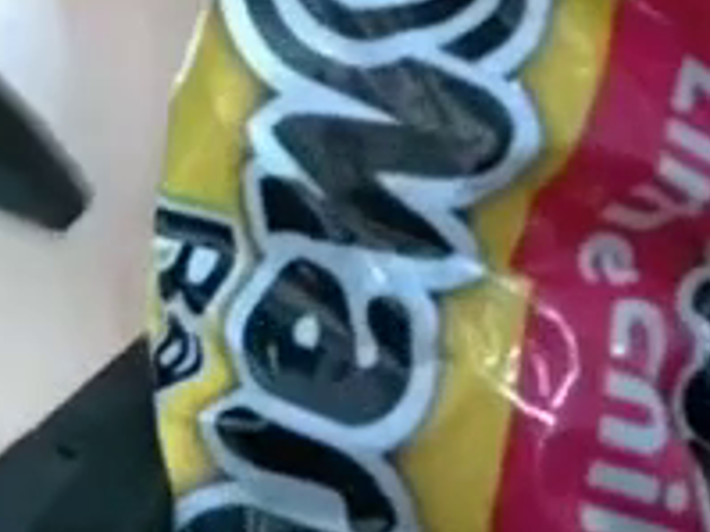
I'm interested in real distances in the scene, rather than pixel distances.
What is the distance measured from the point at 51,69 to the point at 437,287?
0.180 metres

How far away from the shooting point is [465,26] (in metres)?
0.071

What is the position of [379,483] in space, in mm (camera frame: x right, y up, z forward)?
(1, -12, 69)

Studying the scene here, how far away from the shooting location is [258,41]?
0.074m

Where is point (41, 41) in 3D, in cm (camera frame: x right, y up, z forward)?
(-6.6, 4.7, 23.6)

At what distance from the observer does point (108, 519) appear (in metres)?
0.063

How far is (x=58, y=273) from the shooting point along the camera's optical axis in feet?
0.719

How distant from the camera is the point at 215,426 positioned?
7.1cm

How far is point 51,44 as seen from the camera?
0.234 m

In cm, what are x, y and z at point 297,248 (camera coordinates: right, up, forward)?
(-0.4, 0.1, 7.3)

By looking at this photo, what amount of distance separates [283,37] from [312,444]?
2.5 centimetres

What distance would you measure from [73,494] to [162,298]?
0.053ft

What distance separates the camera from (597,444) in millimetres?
68

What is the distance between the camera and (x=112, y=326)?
0.688 feet

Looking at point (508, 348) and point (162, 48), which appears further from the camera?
point (162, 48)

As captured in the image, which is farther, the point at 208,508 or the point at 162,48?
the point at 162,48

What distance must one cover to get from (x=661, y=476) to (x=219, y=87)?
36mm

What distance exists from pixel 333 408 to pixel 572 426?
0.014 m

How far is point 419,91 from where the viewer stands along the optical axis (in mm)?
71

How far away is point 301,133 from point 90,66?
6.45 inches
